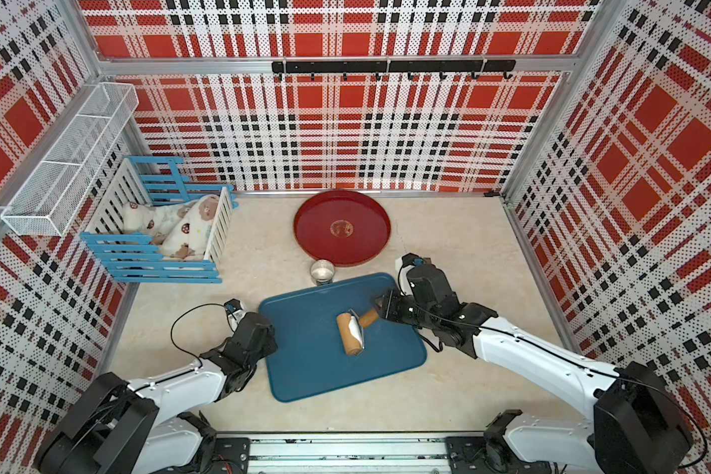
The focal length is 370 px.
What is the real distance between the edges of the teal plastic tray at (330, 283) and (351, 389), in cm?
27.9
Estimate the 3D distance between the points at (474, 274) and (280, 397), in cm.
62.9
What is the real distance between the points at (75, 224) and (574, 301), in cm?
126.3
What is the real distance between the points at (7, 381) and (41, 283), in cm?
18.5
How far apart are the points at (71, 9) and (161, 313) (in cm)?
73.7
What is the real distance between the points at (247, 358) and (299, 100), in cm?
68.9
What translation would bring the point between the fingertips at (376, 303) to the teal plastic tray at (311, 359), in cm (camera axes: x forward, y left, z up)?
1.9, 15.1, -13.6
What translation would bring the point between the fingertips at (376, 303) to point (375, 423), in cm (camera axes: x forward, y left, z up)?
-5.1, 1.0, -25.1
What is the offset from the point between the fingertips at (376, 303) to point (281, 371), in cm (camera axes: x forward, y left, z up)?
0.4, 22.2, -15.9
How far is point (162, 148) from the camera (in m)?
1.151
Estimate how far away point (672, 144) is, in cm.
70.1
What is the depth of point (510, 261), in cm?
106.8
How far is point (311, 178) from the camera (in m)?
1.274
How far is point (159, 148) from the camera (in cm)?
115.7
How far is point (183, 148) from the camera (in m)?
1.162
